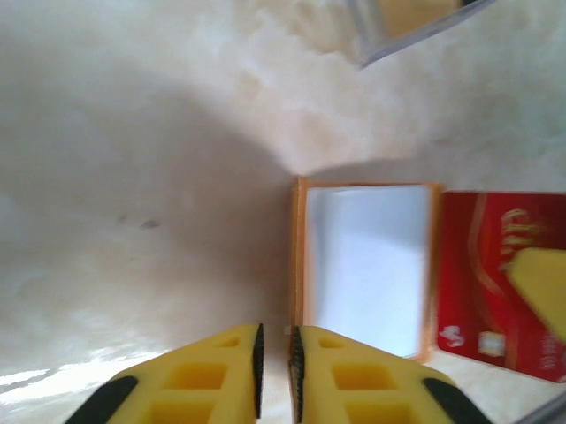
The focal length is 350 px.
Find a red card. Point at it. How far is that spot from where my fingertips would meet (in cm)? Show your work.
Where the fingertips would meet: at (280, 341), depth ≈ 9.4 cm
Red card: at (488, 326), depth ≈ 16.6 cm
Forward = object depth - fingertip depth = 16.6 - 9.4 = 7.2 cm
Right of the fingertips ≈ 10.1 cm
Down from the fingertips ≈ 2.0 cm
Distance = √(forward² + right² + down²) = √(7.2² + 10.1² + 2.0²) = 12.6 cm
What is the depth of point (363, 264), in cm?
17.2
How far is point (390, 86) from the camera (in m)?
0.20
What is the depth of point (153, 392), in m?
0.06
